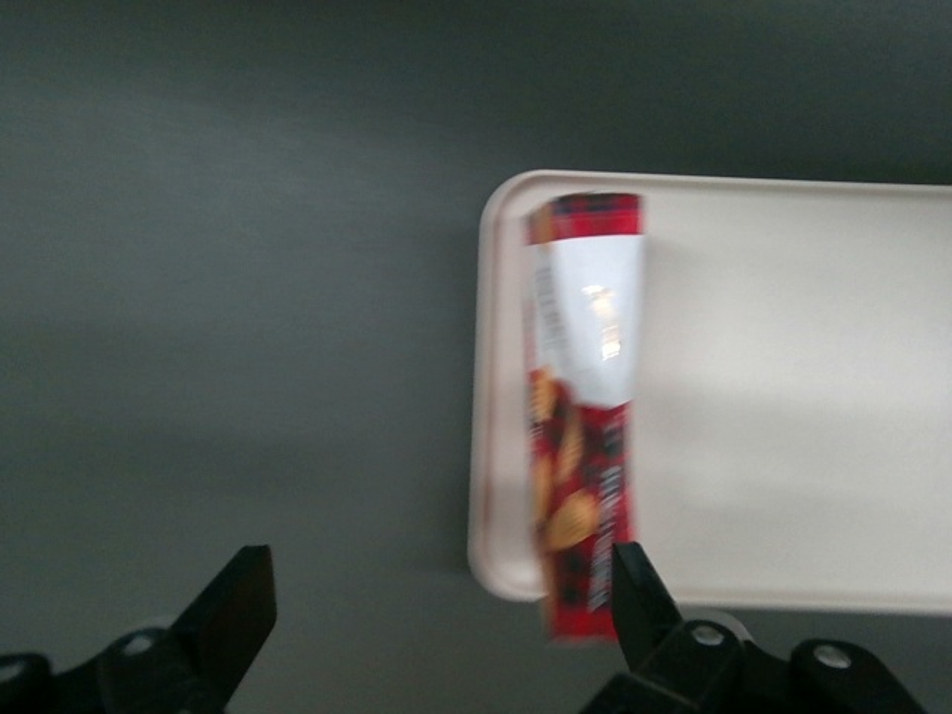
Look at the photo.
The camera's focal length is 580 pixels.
In the real world, how wide is the red cookie box?
2.0 inches
Checking: how far is the red cookie box from my camera right now?
11.1 inches
The length of the red cookie box is what?
8.5 inches
